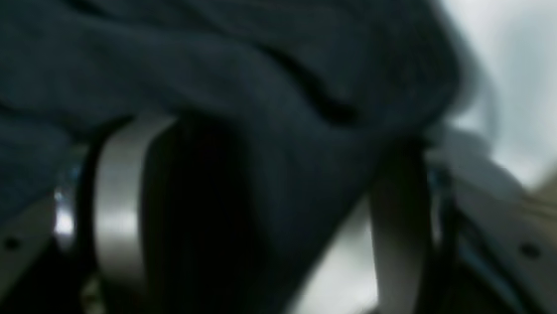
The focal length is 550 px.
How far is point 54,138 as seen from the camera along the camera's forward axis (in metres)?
0.132

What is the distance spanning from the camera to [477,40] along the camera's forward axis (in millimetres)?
107

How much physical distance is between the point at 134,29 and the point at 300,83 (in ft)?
0.133

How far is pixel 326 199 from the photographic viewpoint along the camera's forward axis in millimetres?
107

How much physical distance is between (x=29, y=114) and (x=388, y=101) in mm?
88

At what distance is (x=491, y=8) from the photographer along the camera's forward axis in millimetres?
106

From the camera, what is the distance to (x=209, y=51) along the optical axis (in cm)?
11.5

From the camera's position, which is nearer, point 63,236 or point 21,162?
point 63,236

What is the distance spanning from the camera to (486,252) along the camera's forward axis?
7.7 centimetres

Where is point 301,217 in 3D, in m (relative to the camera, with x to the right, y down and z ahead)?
(0.004, 0.012, 0.108)

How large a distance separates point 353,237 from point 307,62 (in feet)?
0.117

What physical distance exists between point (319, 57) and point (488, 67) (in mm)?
32

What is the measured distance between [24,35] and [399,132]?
0.092 metres

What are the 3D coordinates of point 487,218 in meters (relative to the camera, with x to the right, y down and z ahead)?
(0.032, 0.009, 0.082)

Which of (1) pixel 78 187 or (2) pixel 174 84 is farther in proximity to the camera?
(2) pixel 174 84

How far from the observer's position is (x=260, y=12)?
0.369ft

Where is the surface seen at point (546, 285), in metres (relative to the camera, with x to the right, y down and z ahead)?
(0.034, 0.016, 0.067)

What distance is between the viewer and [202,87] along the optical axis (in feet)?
0.380

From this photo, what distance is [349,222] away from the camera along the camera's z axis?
0.351 feet

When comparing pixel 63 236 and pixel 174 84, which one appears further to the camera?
pixel 174 84

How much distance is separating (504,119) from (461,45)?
0.054ft
